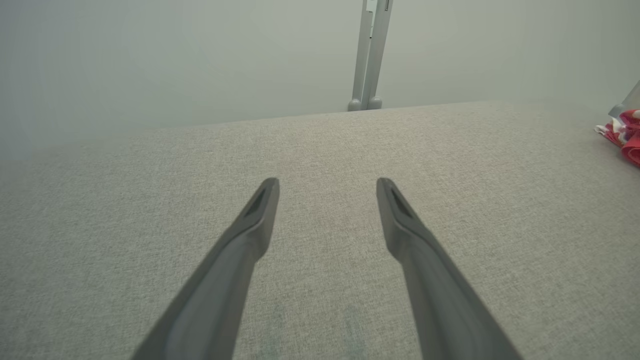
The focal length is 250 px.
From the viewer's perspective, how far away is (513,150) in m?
0.309

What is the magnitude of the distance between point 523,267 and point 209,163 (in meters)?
0.312

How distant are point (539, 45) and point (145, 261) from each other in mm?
1055

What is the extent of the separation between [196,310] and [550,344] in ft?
0.723

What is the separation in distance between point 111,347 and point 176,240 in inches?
3.05

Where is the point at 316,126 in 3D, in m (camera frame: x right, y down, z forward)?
(-0.005, -0.064, 0.351)

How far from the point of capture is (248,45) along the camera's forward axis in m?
0.559

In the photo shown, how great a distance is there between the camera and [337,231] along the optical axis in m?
0.207

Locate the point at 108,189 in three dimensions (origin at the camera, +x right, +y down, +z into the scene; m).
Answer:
(-0.217, 0.019, 0.241)

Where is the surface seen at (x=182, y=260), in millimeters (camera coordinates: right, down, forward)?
(-106, 69, 184)

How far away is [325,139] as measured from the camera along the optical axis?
0.318 metres

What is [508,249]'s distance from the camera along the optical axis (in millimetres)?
199

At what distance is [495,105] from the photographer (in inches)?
17.54

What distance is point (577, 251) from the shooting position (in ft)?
0.655

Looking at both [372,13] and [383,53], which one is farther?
[383,53]

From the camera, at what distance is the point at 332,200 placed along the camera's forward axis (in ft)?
0.763

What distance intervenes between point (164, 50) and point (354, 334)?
2.083ft

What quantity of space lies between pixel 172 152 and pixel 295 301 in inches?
9.26

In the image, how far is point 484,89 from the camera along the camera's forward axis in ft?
2.553

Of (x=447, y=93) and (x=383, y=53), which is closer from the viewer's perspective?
(x=383, y=53)

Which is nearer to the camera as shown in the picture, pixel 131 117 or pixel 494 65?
pixel 131 117

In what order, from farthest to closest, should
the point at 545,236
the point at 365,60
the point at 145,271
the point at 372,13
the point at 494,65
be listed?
the point at 494,65 → the point at 365,60 → the point at 372,13 → the point at 545,236 → the point at 145,271

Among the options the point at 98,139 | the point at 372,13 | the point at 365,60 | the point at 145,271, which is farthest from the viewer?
the point at 365,60
